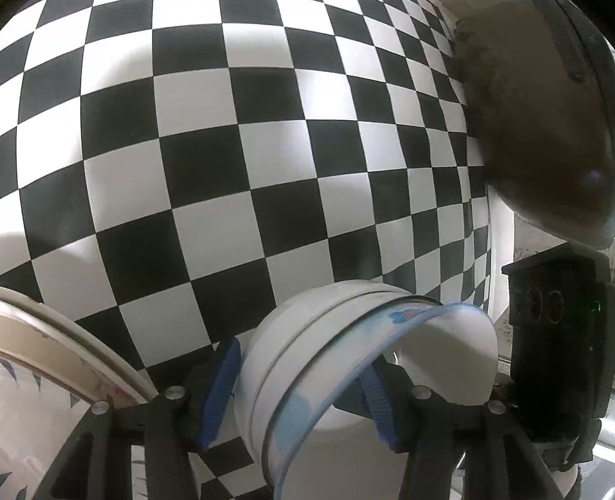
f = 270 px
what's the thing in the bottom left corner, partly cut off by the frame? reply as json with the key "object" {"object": "plate or bowl"}
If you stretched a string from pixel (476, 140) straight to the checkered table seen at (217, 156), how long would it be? Roughly 31.1 cm in a straight line.
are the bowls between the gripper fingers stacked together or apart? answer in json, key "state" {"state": "stacked together"}
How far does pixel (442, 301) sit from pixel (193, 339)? The distance is about 24.7 cm.
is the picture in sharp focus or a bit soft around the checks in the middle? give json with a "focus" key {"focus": "fairly sharp"}
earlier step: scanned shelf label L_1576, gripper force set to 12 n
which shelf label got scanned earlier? label L_1576
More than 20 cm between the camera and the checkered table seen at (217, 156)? no
